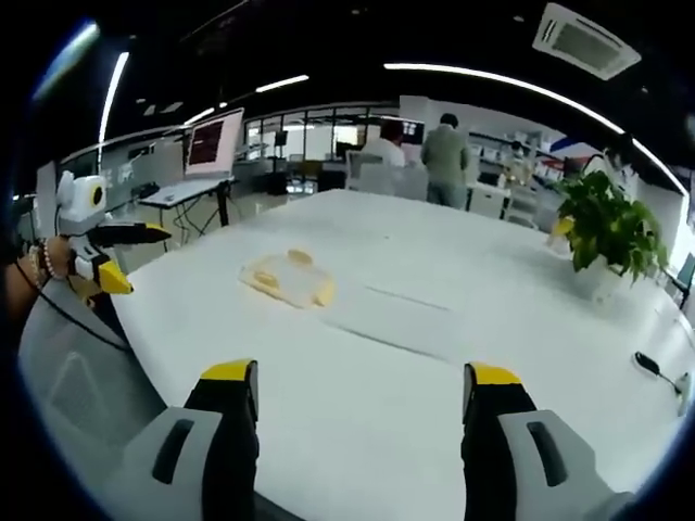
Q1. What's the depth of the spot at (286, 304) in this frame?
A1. The camera is 0.353 m from the spot at (286, 304).

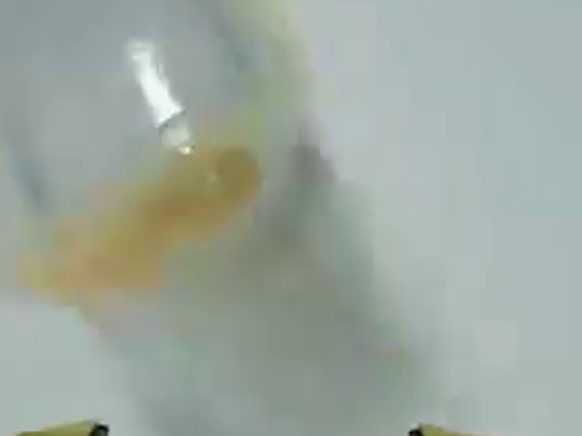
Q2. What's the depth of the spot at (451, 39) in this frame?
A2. The camera is 0.191 m from the spot at (451, 39).

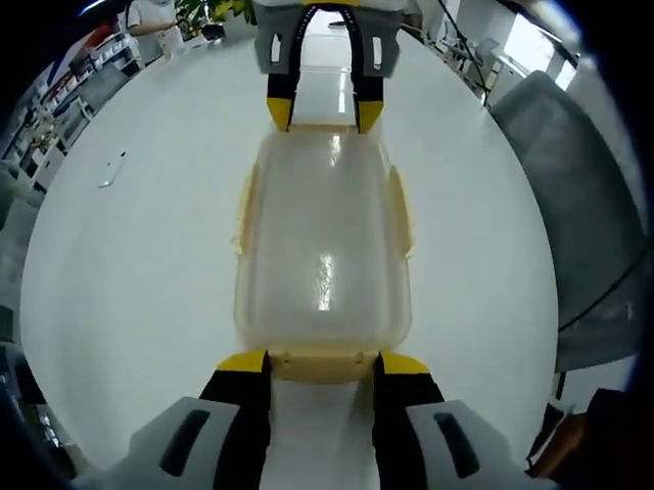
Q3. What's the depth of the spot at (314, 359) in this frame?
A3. The camera is 0.104 m from the spot at (314, 359).

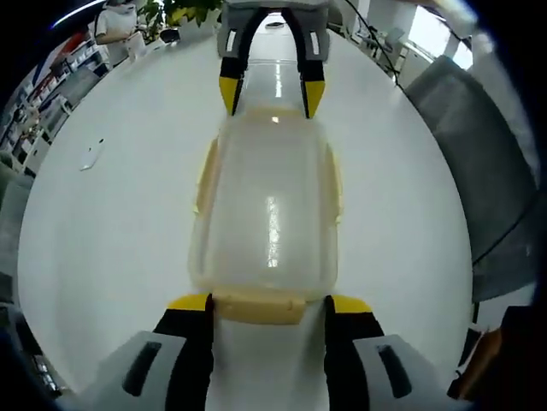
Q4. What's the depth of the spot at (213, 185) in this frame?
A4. The camera is 0.153 m from the spot at (213, 185).

